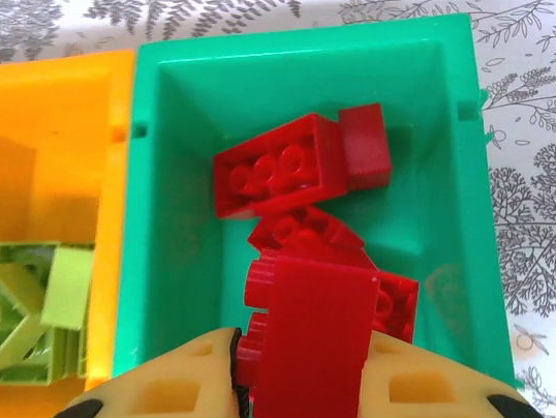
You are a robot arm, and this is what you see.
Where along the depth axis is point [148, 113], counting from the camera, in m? It's roughly 0.145 m from the lens.
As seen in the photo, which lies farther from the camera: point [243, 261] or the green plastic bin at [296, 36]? Point [243, 261] is the farther one.
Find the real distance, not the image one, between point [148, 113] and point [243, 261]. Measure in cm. Roughly 9.1 cm.
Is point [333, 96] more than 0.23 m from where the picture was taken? Nope.
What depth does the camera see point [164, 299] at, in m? Depth: 0.145 m.
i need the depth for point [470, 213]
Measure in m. 0.119 m, roughly.
